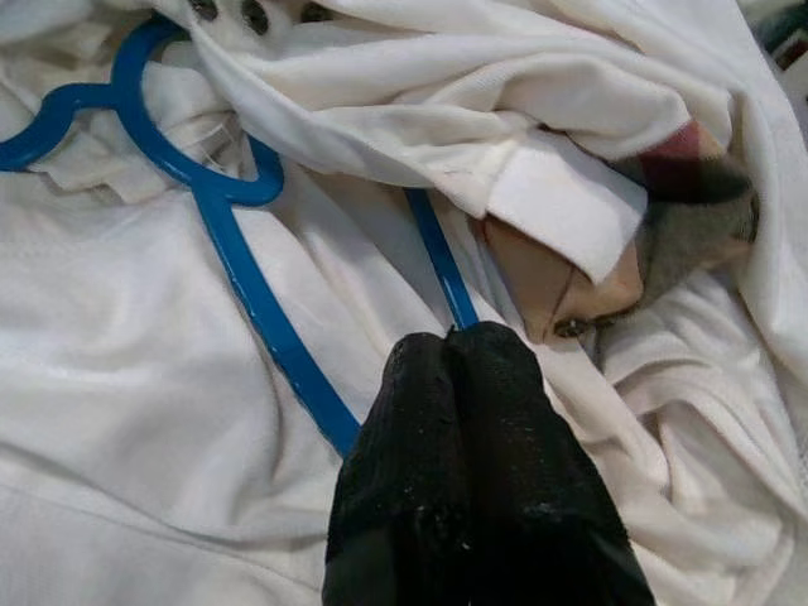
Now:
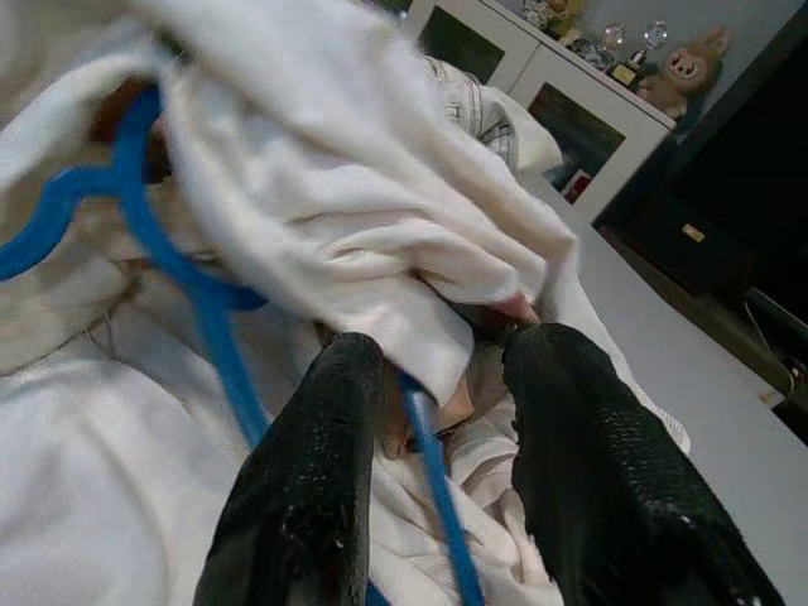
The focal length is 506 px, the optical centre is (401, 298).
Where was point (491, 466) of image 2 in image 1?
[656, 369]
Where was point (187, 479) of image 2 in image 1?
[305, 329]
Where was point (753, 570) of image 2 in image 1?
on the gripper
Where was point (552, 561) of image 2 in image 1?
on the gripper
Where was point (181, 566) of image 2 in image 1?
[294, 420]
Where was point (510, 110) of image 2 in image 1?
out of view
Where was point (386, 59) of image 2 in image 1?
out of view
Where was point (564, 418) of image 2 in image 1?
on the gripper
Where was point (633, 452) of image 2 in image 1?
on the gripper
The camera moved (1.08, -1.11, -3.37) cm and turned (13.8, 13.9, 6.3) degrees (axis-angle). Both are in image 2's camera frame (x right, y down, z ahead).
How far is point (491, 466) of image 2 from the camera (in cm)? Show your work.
Same point in image 1: (656, 369)
Lens distortion: small
With the camera's turn undone = (656, 369) rotated by (-13.8, -13.9, -6.3) degrees = (538, 466)
Parallax in x = 538 - 491 = 47 px
Pixels from centre = 538 - 401 = 137 px
Depth = (focal length * move right - pixels from centre * move ahead) / parallax = (506 * 1.08 - 137 * (-3.37)) / 47 = (546.48 - (-461.69)) / 47 = 1008.17 / 47 = 21.5 cm
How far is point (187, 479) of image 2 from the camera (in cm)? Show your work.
Same point in image 1: (305, 329)
Lens distortion: small
With the camera's turn undone = (305, 329) rotated by (-13.8, -13.9, -6.3) degrees = (172, 483)
Parallax in x = 172 - 187 = -15 px
Pixels from centre = 172 - 401 = -229 px
Depth = (focal length * move right - pixels from centre * move ahead) / parallax = (506 * 1.08 - (-229) * (-3.37)) / (-15) = (546.48 - 771.73) / (-15) = -225.25 / (-15) = 15.0 cm
